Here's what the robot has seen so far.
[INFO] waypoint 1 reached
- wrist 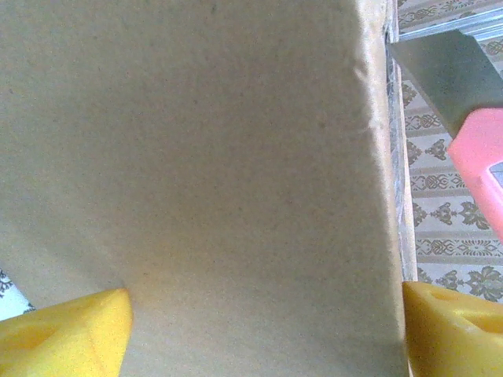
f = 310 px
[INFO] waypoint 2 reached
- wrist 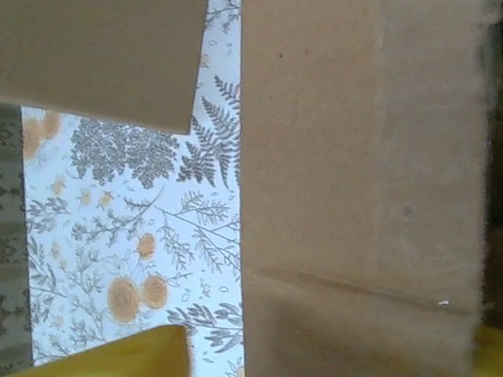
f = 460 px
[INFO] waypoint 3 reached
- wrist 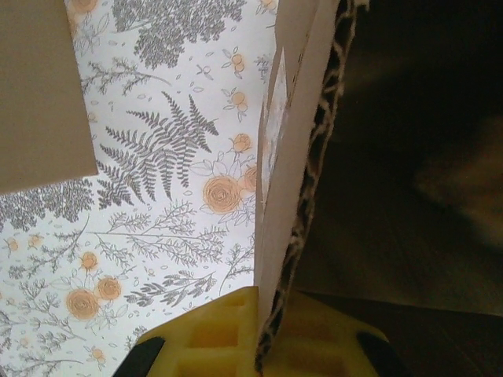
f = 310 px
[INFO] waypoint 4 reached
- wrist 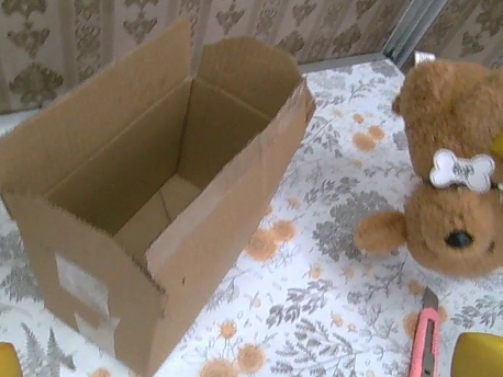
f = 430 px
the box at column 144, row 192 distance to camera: 495 millimeters
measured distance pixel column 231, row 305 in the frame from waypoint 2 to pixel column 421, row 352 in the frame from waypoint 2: 278 millimeters
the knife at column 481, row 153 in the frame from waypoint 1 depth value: 90 millimeters
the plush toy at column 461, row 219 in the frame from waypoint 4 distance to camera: 414 millimeters
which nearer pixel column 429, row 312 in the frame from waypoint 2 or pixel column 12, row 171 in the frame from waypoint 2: Pixel column 429, row 312 in the frame from waypoint 2
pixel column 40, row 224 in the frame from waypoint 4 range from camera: 269 millimeters
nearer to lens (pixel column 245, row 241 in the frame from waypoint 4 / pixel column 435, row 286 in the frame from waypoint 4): Pixel column 245, row 241 in the frame from waypoint 4
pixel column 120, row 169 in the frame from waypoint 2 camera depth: 421 millimeters
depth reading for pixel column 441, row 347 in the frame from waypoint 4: 527 millimeters
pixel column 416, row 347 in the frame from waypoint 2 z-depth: 73 millimeters
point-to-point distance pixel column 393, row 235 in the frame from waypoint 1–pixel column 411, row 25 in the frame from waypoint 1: 791 millimeters
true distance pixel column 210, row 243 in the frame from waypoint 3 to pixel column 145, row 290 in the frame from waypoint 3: 97 millimeters
